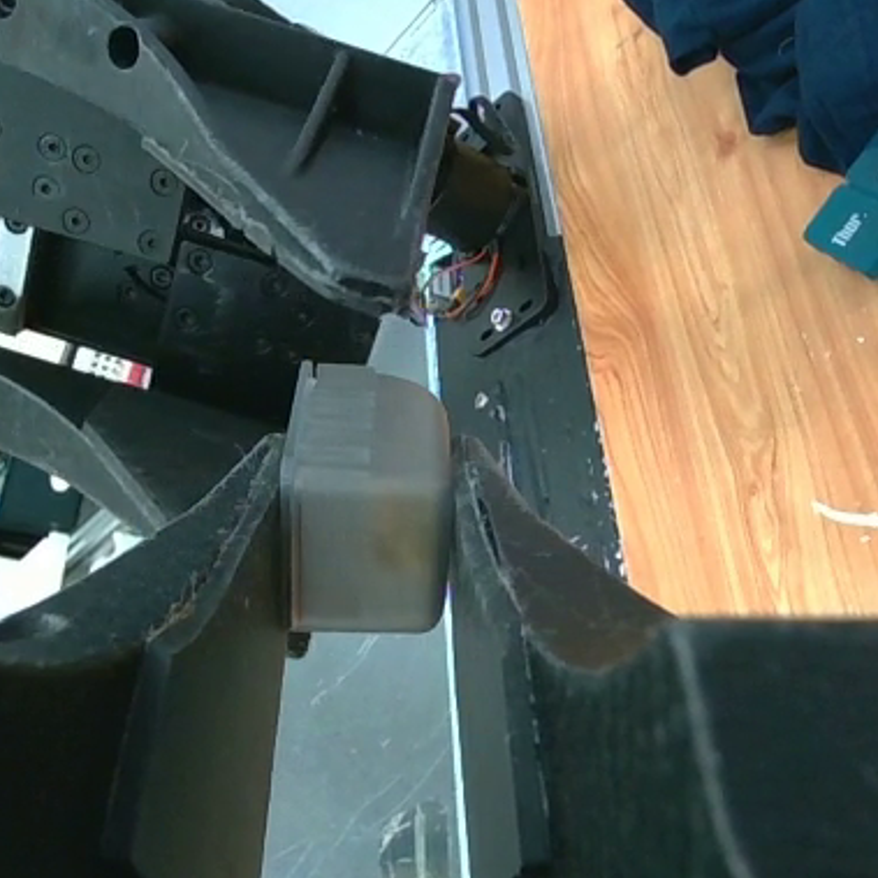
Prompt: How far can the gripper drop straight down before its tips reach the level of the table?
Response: 0.257 m.

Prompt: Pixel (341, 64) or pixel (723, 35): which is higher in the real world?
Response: Pixel (341, 64).

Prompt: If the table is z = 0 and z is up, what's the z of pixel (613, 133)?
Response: 0.000 m.

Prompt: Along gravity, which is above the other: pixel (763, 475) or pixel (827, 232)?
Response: Pixel (827, 232).

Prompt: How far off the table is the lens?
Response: 0.337 m.

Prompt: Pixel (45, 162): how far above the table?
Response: 0.310 m.

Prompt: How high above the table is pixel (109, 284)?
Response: 0.286 m.

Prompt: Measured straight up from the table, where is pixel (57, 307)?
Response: 0.293 m.

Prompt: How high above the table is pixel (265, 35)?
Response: 0.287 m.

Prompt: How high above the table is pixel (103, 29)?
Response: 0.314 m.

